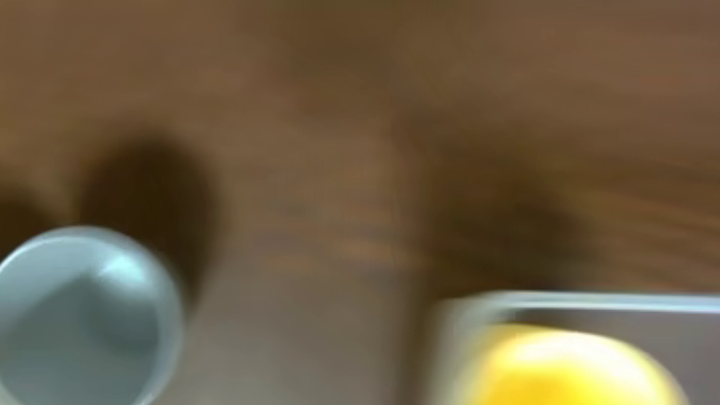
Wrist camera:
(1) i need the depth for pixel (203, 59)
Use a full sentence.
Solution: From where the picture was taken, pixel (203, 59) is about 31.9cm away.
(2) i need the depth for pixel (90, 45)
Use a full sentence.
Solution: From where the picture was taken, pixel (90, 45) is about 31.4cm away.
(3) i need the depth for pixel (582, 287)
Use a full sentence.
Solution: From where the picture was taken, pixel (582, 287) is about 32.9cm away.
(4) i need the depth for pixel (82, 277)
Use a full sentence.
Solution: From where the picture was taken, pixel (82, 277) is about 30.2cm away.
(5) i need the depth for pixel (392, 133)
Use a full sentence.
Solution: From where the picture was taken, pixel (392, 133) is about 32.5cm away.
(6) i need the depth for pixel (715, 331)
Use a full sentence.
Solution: From where the picture was taken, pixel (715, 331) is about 33.3cm away.
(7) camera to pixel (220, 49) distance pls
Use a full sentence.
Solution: The distance from the camera to pixel (220, 49) is 32.0cm.
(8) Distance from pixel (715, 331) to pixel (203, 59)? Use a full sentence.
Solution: The straight-line distance between pixel (203, 59) and pixel (715, 331) is 28.8cm.
